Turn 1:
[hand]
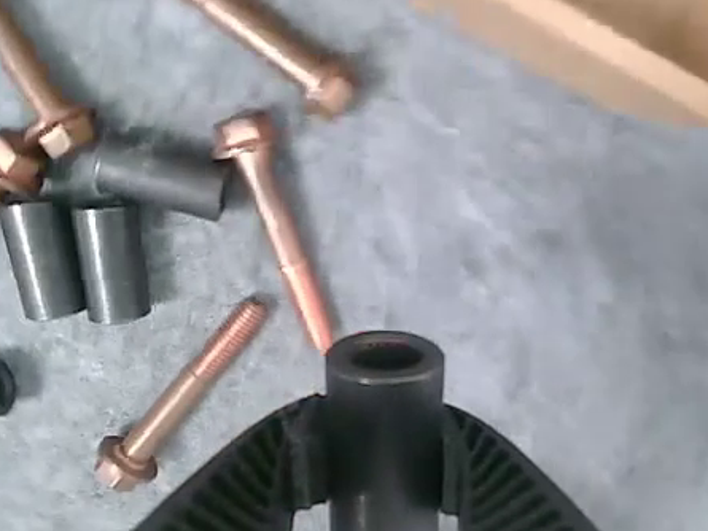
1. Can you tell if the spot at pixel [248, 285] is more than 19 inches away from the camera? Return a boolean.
False
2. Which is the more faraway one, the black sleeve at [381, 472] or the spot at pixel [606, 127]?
The spot at pixel [606, 127].
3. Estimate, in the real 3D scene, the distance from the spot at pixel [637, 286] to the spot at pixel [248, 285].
5.0 inches.
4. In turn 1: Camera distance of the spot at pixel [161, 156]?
8.2 inches.
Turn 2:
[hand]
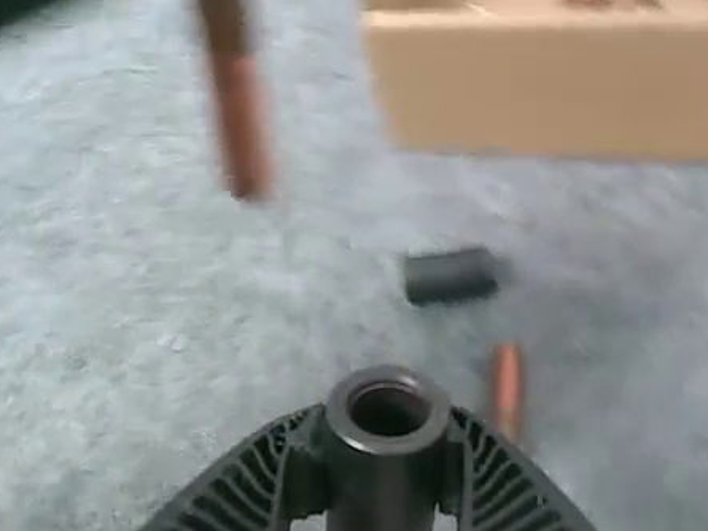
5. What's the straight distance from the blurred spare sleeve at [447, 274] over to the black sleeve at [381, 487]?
6.1 inches.
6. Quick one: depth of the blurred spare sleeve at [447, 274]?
10.3 inches.
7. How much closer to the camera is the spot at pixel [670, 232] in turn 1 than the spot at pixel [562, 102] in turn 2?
2.1 inches.
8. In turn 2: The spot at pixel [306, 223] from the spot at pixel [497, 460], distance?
8.2 inches.
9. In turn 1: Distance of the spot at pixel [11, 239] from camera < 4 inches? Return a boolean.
False
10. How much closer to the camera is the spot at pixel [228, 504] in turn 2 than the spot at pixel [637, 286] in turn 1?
5.1 inches.
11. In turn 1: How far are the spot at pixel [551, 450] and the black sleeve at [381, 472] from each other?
5.7 inches.
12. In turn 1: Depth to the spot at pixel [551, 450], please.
9.6 inches.
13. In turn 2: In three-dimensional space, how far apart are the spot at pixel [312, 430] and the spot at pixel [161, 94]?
11.5 inches.
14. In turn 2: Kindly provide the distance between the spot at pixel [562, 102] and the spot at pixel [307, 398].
5.9 inches.
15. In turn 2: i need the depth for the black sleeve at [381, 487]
4.4 inches.
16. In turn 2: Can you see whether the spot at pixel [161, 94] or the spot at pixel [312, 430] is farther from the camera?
The spot at pixel [161, 94].
